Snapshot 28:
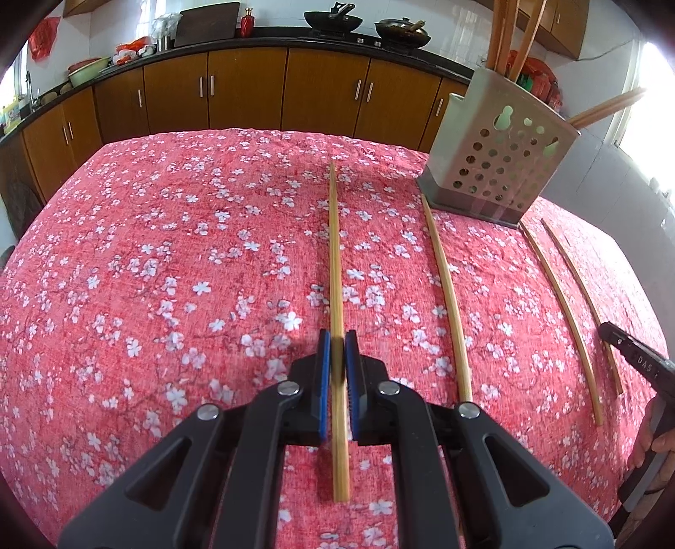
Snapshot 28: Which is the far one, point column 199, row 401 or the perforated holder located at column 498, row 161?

Looks like the perforated holder located at column 498, row 161.

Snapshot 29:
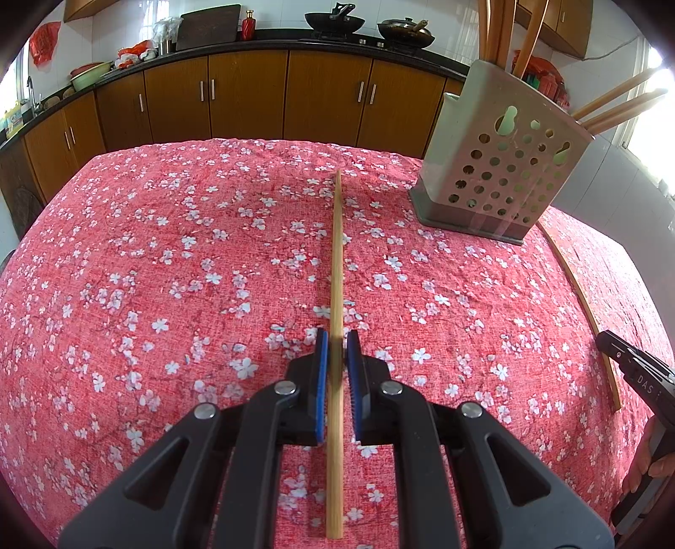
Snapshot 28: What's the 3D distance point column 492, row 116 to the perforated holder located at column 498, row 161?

Roughly 0.047 m.

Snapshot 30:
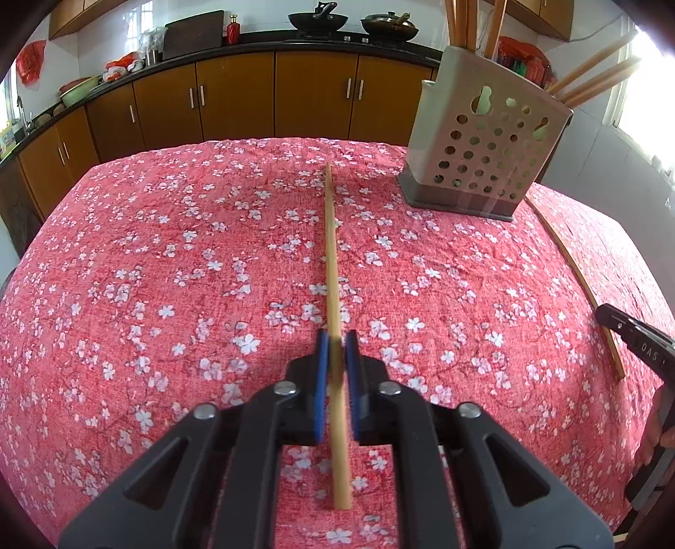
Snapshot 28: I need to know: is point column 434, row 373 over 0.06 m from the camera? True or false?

true

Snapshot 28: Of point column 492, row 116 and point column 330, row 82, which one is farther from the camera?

Point column 330, row 82 is the farther one.

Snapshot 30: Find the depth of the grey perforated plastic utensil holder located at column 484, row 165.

Depth: 0.182 m.

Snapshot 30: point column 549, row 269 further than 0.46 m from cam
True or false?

false

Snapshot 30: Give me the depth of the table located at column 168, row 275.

Depth: 0.146 m.

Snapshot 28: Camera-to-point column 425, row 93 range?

1.027 m or so.

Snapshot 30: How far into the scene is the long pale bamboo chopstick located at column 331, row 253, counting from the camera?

It's 0.165 m away.

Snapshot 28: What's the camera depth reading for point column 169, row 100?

0.877 m or so.

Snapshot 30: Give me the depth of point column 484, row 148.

About 0.168 m from the camera.

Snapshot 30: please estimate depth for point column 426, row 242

About 0.190 m.

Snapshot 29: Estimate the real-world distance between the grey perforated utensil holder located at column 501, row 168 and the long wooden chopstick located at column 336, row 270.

The distance is about 0.152 m.

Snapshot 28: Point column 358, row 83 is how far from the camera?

0.985 m or so.

